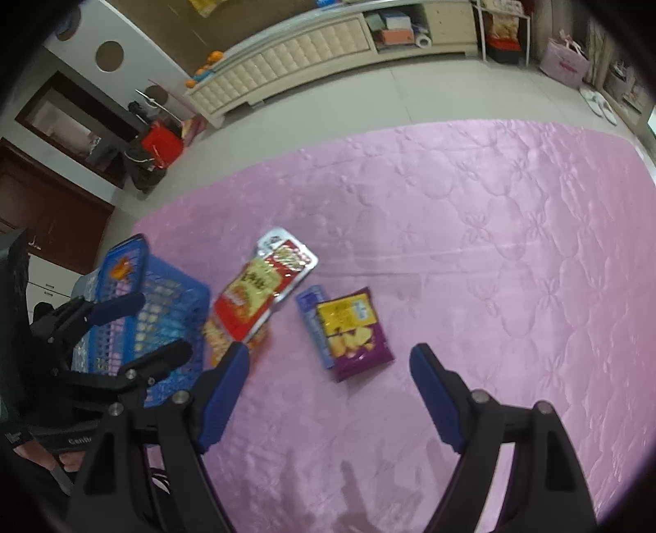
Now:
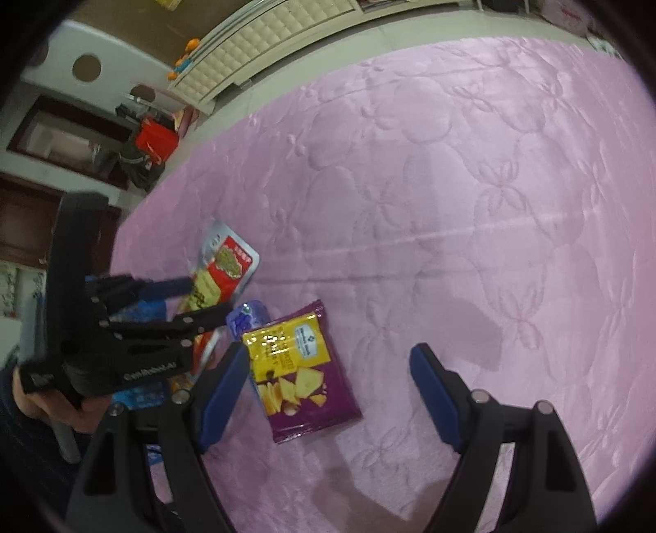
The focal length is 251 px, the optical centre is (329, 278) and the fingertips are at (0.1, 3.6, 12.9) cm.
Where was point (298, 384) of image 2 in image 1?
[356, 336]
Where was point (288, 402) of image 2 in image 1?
[349, 348]
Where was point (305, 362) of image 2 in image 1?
[361, 322]
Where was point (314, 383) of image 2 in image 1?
[366, 336]
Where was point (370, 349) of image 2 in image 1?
[400, 316]
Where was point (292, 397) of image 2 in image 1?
[353, 345]
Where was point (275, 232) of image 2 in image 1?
[332, 243]
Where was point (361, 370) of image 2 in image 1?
[395, 328]
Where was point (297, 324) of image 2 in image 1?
[354, 299]
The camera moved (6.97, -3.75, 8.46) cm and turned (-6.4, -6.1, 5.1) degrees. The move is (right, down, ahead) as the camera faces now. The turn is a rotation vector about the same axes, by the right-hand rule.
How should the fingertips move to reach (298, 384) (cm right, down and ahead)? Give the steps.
Same point in image 1: (356, 336)
Lens distortion: small
With the camera's turn undone = (356, 336) rotated by (6.4, 6.1, -5.1) degrees = (387, 304)
Parallax in x = 387 - 298 = 89 px
Pixels from centre = 387 - 329 = 58 px
Depth = (focal length * move right - pixels from centre * move ahead) / parallax = (251 * 6.97 - 58 * 8.46) / 89 = (1749.47 - 490.68) / 89 = 1258.79 / 89 = 14.1 cm
Right of the camera ≈ -1.9 cm
Down from the camera ≈ 6.5 cm
From the fingertips = (right, down, depth) - fingertips = (-1.9, 6.5, 14.1) - (0.1, 3.6, 12.9) = (-2.0, 2.9, 1.2) cm
Between the fingers? no
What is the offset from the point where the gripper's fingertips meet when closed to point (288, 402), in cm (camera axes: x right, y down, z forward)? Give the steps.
Same point in image 1: (349, 348)
Lens distortion: noticeable, but triangulation still works here
With the camera's turn undone = (349, 348) rotated by (6.4, 6.1, -5.1) degrees = (380, 316)
Parallax in x = 380 - 288 = 92 px
Pixels from centre = 380 - 329 = 51 px
Depth = (focal length * move right - pixels from centre * move ahead) / parallax = (251 * 6.97 - 51 * 8.46) / 92 = (1749.47 - 431.46) / 92 = 1318.01 / 92 = 14.3 cm
Right of the camera ≈ -2.6 cm
Down from the camera ≈ 7.8 cm
From the fingertips = (right, down, depth) - fingertips = (-2.6, 7.8, 14.3) - (0.1, 3.6, 12.9) = (-2.7, 4.2, 1.4) cm
Between the fingers? no
